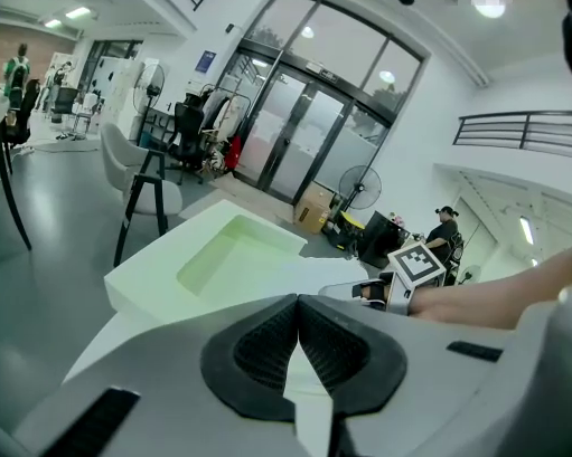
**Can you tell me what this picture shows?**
A gripper's black jaws point toward a pale, shallow tray on a white surface, with an arm wearing a square black-and-white marker nearby and a large room with glass doors, chairs and fans behind.

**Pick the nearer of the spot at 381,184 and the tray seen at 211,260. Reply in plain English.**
Of the spot at 381,184 and the tray seen at 211,260, nearest the camera position is the tray seen at 211,260.

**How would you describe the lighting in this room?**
Bright, with a cool greenish tint

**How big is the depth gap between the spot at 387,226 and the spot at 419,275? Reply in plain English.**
The additional distance from the camera to the spot at 387,226, beyond the spot at 419,275, is 2.31 m.

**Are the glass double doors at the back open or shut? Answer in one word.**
Shut

